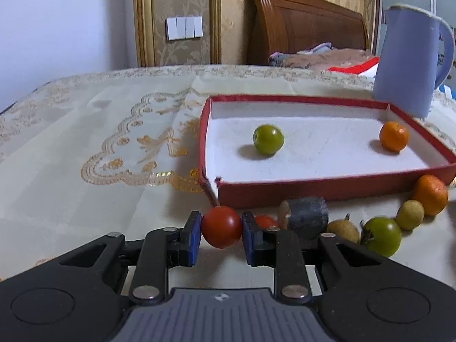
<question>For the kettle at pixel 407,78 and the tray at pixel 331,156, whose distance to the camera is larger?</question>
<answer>the kettle</answer>
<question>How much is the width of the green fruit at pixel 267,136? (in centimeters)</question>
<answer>3.4 centimeters</answer>
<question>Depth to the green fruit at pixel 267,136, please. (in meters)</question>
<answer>0.269 meters</answer>
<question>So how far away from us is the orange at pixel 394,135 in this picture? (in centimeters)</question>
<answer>27.6 centimeters</answer>
